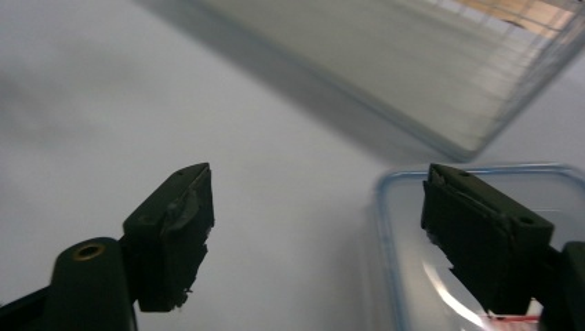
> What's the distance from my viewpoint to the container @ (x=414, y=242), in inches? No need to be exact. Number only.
9
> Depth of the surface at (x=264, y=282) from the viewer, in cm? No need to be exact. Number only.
21
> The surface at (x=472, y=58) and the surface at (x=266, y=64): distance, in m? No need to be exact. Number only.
0.20
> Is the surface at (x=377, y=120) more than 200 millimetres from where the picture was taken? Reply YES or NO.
YES
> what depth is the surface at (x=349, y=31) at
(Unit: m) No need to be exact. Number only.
0.31
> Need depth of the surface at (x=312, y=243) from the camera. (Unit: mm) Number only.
220
